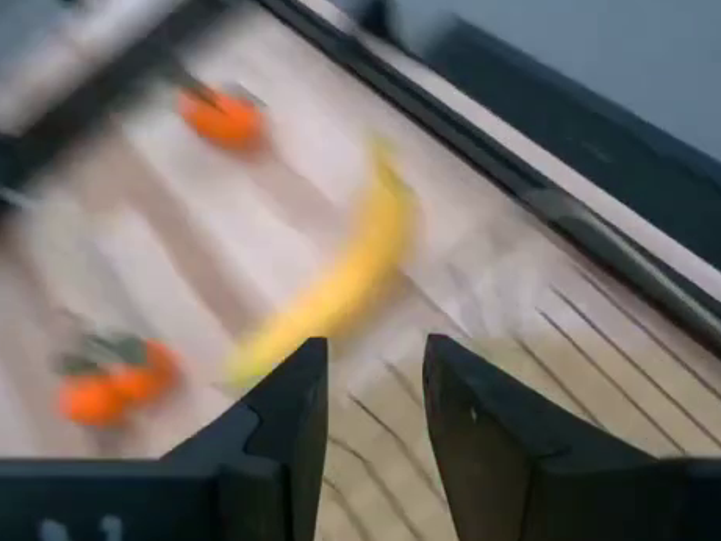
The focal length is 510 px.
1. Is the point at (596,11) out past 3 m from the camera? (yes/no)
no
2. What depth would a depth sensor at the camera report for the point at (166,233)?
About 0.43 m.
3. Using depth, how far is the point at (596,11) from the point at (89,418)?
About 1.60 m apart.
4. Tell me the distance from the viewpoint to the point at (89,418).
It's about 0.35 m away.
